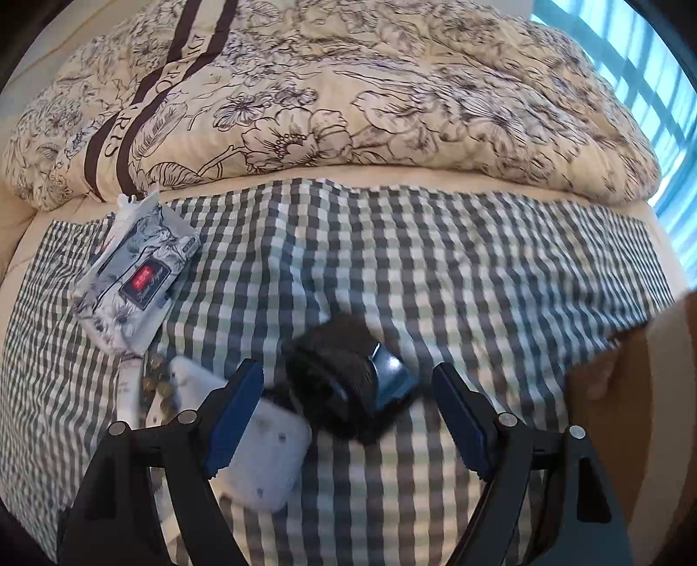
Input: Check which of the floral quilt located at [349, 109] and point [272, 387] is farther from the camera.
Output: The floral quilt located at [349, 109], by depth.
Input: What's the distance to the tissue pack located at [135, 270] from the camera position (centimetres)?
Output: Its depth is about 14.8cm.
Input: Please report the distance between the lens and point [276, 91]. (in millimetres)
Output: Roughly 233mm.
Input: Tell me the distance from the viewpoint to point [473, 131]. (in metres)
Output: Roughly 0.214m from the viewpoint.
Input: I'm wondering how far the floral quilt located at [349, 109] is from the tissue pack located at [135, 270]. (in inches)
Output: My estimate is 9.2in.
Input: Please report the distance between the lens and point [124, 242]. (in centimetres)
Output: Its depth is about 14.1cm.
